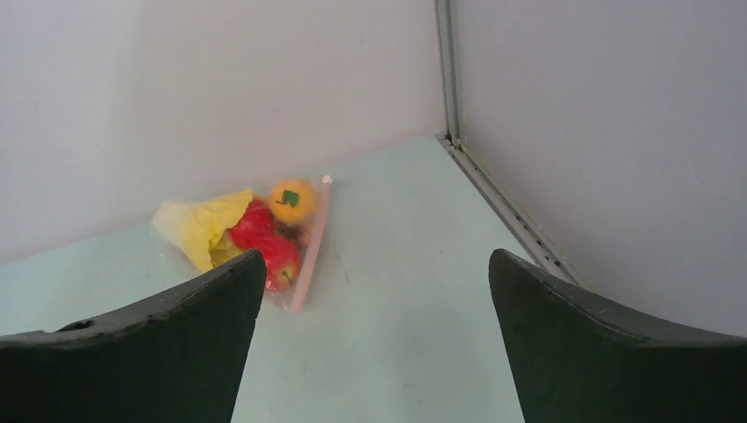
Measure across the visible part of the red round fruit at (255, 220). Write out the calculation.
Real span ≈ 6.3 cm
Opposite edges: (232, 236), (270, 211)
Span in the image = √((270 - 232)² + (236 - 211)²) = 45 px
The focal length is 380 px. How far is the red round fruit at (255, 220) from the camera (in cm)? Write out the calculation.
Distance from the camera = focal length · real span / span in the image = 380 · 6.3 / 45 = 53.2 cm
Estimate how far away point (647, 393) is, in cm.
6.1
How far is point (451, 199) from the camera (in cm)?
63.4
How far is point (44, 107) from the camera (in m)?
0.609
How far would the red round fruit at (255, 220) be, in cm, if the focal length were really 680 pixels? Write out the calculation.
Distance from the camera = focal length · real span / span in the image = 680 · 6.3 / 45 = 95.2 cm
